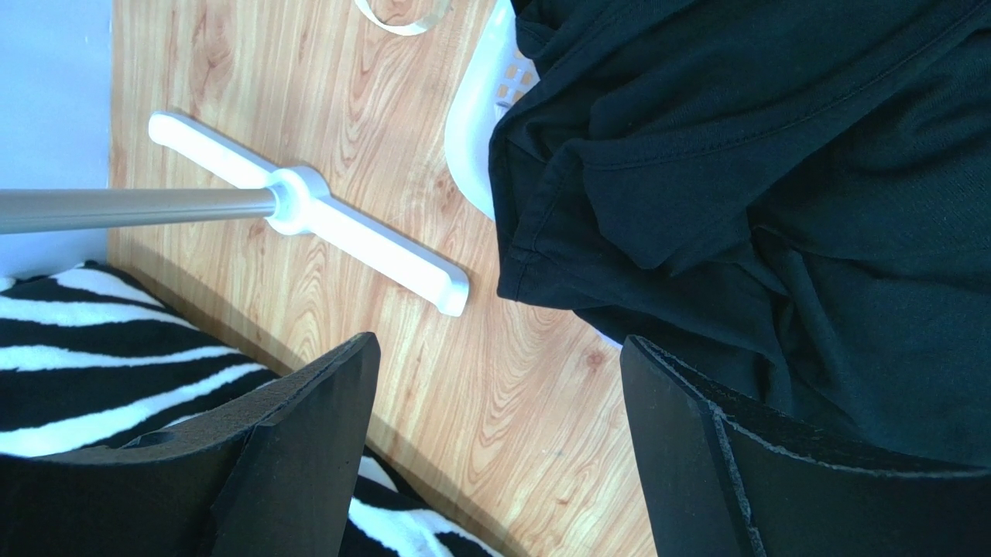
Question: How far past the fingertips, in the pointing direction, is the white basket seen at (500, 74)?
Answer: 15.4 cm

